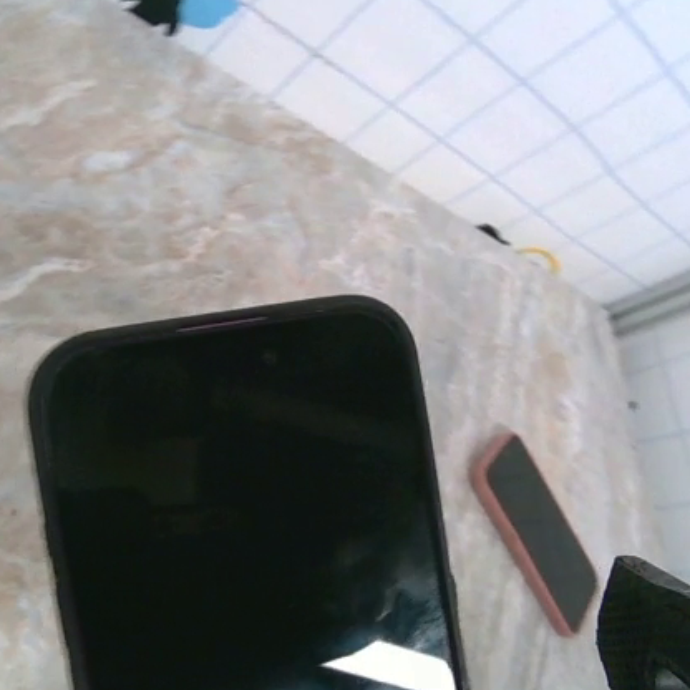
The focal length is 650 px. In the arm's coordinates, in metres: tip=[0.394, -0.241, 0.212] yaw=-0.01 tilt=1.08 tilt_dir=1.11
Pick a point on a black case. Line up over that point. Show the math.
Black case: pixel (247, 519)
Spot straight below the gripper: (190, 610)
Gap right in the picture ≈ 0.005 m
Gap up in the picture ≈ 0.016 m
Picture right, in the arm's axes = (cos(yaw), sin(yaw)) = (cos(-0.01), sin(-0.01)) = (1.000, -0.010)
Picture up, in the arm's axes = (-sin(yaw), cos(yaw)) = (0.010, 1.000)
Move = gap right * picture right + gap up * picture up = 0.005 * (1.000, -0.010) + 0.016 * (0.010, 1.000) = (0.005, 0.016) m
Goal = tip + move = (0.394, -0.241) + (0.005, 0.016) = (0.399, -0.225) m
Distance to move = sqrt(0.005^2 + 0.016^2) = 0.017 m
Lined up to begin with (within 0.02 m)? 0.017 < 0.02, so yes
